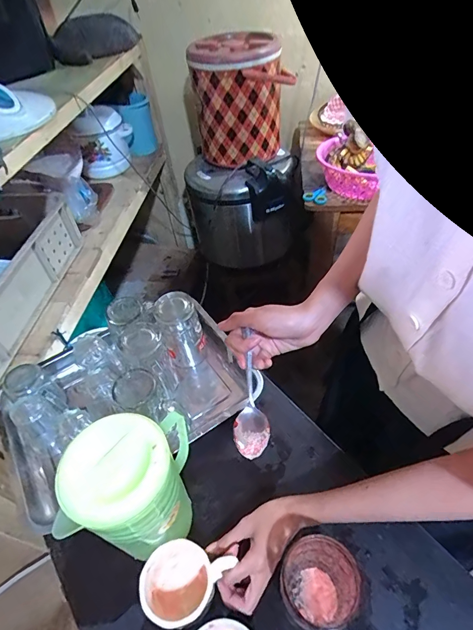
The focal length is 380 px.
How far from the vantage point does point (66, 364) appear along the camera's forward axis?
665mm

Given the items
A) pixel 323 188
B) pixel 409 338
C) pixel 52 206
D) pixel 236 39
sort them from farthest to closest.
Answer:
pixel 236 39, pixel 323 188, pixel 52 206, pixel 409 338

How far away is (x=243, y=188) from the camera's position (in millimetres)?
1194

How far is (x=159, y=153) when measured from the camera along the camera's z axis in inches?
54.96

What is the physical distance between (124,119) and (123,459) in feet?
3.897

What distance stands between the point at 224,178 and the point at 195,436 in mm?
875

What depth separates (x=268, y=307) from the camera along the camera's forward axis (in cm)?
42.8

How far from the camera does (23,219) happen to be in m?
0.989

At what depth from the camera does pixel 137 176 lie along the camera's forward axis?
4.033 ft

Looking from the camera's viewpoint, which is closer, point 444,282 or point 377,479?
point 444,282

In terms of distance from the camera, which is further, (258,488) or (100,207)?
(100,207)

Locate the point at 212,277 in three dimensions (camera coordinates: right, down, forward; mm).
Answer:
(-99, -156, 1564)

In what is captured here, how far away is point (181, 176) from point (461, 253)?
1.479m

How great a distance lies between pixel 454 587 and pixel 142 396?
0.438 metres

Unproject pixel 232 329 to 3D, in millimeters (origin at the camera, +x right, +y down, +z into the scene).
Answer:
(-5, 17, 437)

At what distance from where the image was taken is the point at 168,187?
1.586 meters

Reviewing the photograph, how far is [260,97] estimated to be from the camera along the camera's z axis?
1.091 m

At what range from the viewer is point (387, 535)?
48.1 centimetres

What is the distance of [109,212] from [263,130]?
20.88 inches

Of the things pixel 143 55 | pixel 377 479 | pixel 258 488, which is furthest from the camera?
pixel 143 55

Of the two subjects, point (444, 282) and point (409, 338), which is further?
point (409, 338)

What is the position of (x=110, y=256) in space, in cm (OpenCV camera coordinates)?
(-34.2, -15.9, 102.2)

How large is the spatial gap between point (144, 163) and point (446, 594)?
131.2 cm
